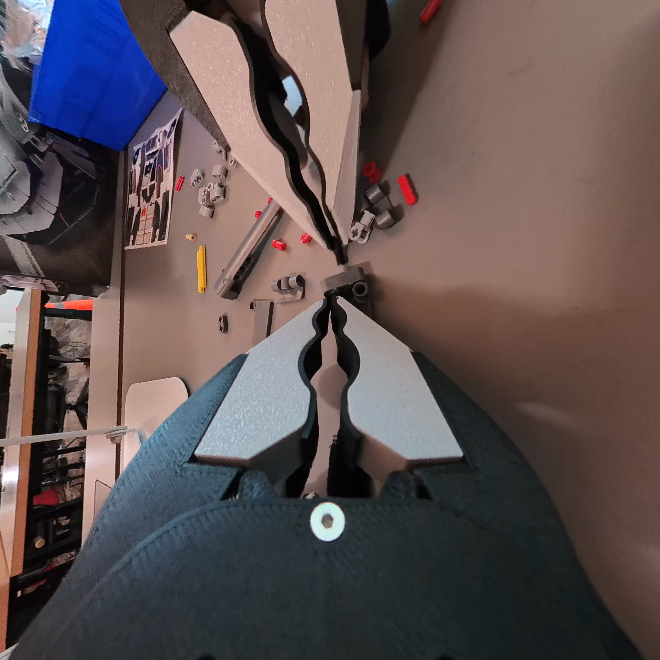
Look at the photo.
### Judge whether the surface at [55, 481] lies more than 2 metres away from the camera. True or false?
true

